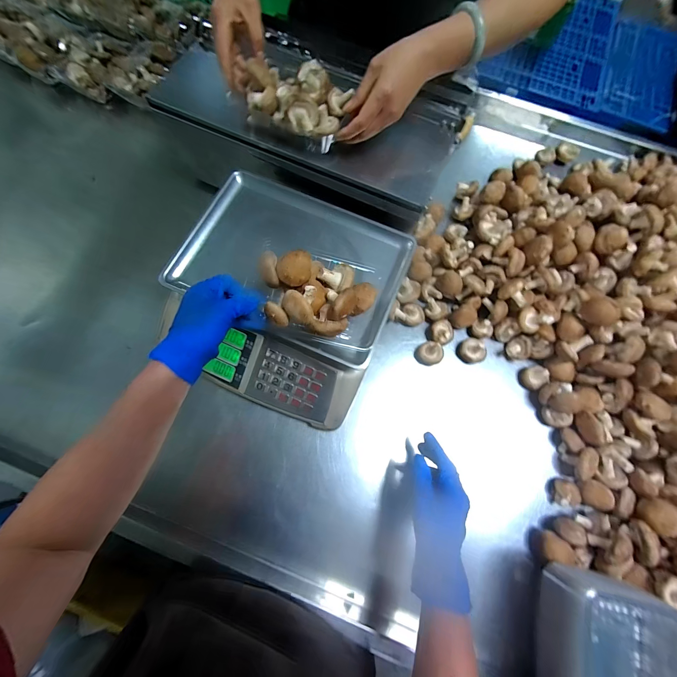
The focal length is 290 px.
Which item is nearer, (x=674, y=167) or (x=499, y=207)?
(x=499, y=207)

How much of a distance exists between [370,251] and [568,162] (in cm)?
64.0

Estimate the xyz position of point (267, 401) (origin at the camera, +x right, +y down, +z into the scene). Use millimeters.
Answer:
(-117, 104, 487)

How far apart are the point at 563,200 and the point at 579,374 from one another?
0.32 metres

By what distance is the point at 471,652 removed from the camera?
302 millimetres

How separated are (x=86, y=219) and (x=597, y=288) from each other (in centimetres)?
209.3

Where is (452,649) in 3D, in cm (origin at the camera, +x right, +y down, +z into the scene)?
(11.6, 31.6, 29.9)

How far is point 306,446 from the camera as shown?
19.52 inches

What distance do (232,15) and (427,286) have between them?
1.668ft

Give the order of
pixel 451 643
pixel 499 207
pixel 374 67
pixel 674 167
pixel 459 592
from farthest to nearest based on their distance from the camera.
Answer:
1. pixel 674 167
2. pixel 499 207
3. pixel 374 67
4. pixel 459 592
5. pixel 451 643

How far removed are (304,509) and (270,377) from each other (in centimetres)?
21.9

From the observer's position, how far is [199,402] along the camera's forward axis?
0.49m

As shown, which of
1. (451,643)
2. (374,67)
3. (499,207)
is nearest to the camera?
(451,643)

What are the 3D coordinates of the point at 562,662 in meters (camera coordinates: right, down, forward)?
(0.280, 0.406, 0.368)

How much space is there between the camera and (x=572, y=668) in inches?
13.98

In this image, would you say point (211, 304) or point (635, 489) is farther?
point (635, 489)

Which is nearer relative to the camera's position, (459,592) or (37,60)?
(459,592)

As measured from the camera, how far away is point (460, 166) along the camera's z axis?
741 mm

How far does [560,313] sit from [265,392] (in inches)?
20.37

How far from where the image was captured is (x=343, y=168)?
50.4 centimetres

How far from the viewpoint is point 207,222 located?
481mm

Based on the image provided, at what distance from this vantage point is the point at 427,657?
31.4 cm

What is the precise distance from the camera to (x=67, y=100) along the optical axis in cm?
79.3
